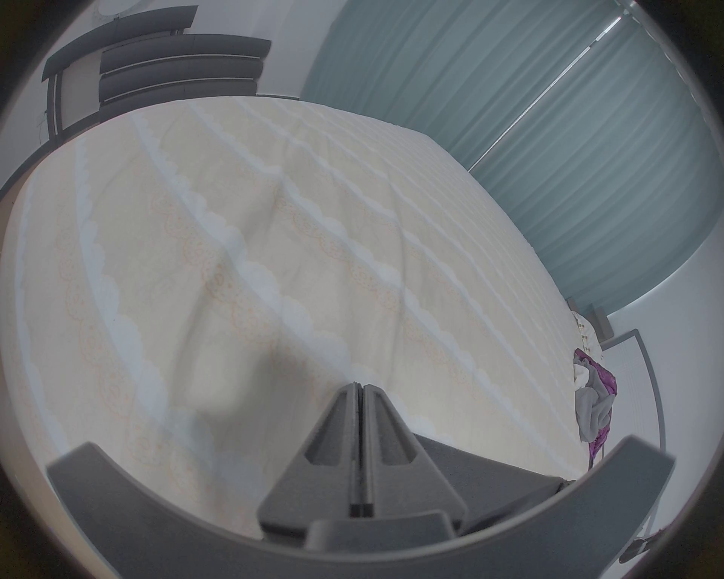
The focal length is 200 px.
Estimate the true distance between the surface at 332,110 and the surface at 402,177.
about 0.284 meters
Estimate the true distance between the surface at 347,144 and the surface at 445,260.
about 0.238 meters
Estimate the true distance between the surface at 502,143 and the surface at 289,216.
about 1.447 meters
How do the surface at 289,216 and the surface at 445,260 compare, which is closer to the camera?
the surface at 289,216
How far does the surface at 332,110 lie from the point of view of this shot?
about 0.359 meters
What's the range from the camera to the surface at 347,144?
about 0.268 meters
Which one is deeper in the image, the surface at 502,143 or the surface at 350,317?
the surface at 502,143
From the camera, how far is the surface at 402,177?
about 0.296 meters
